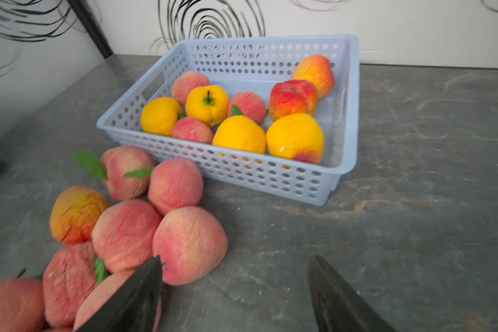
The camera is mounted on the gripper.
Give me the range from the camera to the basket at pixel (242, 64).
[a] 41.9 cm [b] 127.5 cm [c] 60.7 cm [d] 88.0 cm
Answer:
[a]
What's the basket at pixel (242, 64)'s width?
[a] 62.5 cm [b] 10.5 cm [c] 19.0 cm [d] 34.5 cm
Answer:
[d]
